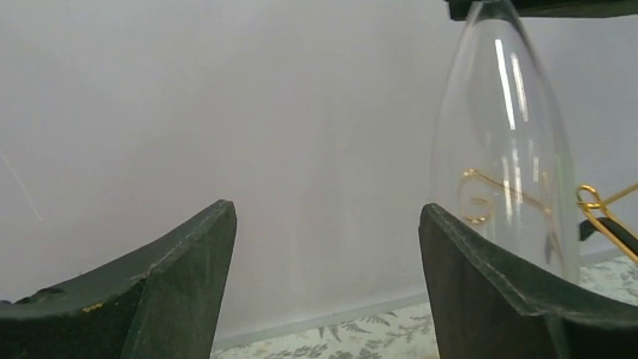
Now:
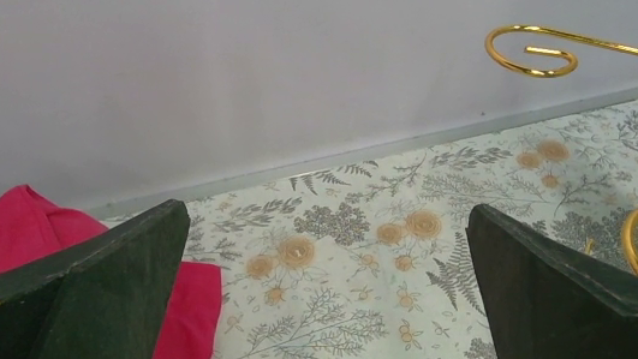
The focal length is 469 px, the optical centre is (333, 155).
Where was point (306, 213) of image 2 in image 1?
[331, 357]
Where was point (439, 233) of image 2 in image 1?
out of view
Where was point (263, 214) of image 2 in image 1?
[293, 358]
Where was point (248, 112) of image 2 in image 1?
[282, 268]
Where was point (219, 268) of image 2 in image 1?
out of view
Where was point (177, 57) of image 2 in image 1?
hidden
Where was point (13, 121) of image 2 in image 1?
hidden
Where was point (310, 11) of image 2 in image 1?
[329, 186]
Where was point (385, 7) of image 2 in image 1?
[387, 181]
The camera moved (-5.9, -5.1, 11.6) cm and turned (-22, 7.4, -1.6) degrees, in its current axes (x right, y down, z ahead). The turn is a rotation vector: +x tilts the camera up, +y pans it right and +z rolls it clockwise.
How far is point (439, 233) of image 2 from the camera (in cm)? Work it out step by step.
Match in image 1: out of view, so can't triangulate
Depth ≈ 52.3 cm
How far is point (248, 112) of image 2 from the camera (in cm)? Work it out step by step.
Match in image 1: (282, 268)
Lens distortion: small
With the camera's turn undone = (282, 268) rotated by (22, -7.4, 1.6) degrees = (220, 83)
Parallax in y = 83 − 112 = -29 px
Pixels from centre = 83 − 155 = -72 px
Depth = (focal length × move down − pixels from centre × move ahead) ÷ parallax = (469 × (-5.1) − (-72) × 11.6) ÷ (-29) = (-2391.9 − (-835.2)) ÷ (-29) = -1556.7 ÷ (-29) = 53.7 cm
